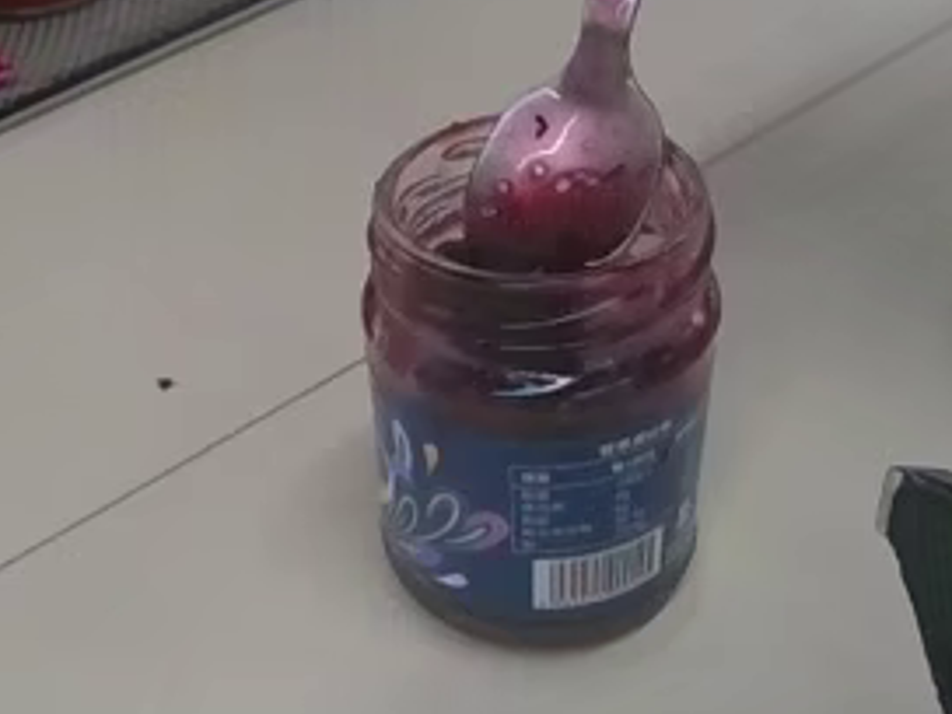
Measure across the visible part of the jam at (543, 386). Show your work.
True span ~ 5.4 cm
Edge pixels: (369, 367), (706, 404)
Apparent span = sqrt((706 - 369)**2 + (404 - 367)**2) = 339 px
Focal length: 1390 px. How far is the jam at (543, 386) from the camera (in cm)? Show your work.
Depth = focal length * true span / apparent span = 1390 * 5.4 / 339 = 22.1 cm
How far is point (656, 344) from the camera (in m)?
0.207
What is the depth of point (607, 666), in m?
0.241
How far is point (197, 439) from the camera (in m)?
0.298
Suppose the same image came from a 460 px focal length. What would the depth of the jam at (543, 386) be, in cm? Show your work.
Depth = focal length * true span / apparent span = 460 * 5.4 / 339 = 7.3 cm
